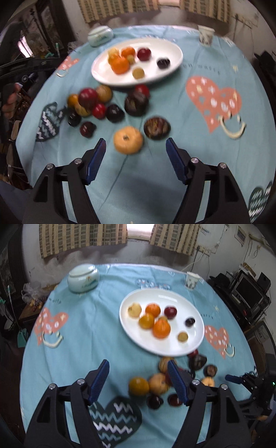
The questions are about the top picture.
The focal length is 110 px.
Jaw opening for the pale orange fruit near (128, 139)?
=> 4.5 cm
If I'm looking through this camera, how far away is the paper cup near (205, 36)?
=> 26.3 cm
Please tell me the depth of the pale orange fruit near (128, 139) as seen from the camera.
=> 14.8 cm
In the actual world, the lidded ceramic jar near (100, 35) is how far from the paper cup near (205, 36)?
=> 45.6 cm
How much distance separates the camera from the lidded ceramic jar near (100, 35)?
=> 37.7 cm
